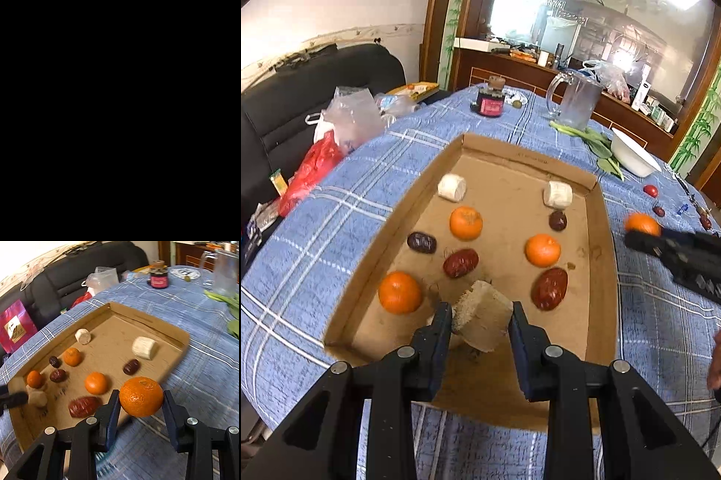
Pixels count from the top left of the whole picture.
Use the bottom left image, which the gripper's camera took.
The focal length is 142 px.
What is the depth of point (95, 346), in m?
0.26
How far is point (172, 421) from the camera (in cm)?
8.0
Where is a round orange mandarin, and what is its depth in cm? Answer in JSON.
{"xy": [140, 396], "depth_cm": 10.2}
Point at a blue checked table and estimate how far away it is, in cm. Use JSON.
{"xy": [222, 382], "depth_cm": 19.2}
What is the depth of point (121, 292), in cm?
39.4
